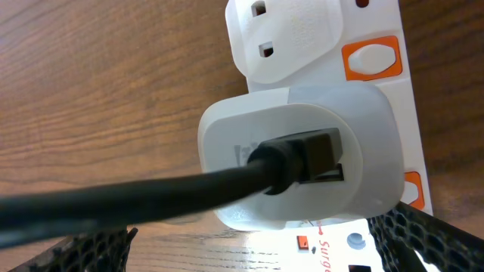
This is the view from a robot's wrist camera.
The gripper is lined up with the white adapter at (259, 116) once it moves 7 mm to the right and 44 mm up.
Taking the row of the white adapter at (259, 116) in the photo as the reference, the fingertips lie below it.
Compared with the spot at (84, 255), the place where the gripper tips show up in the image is higher.
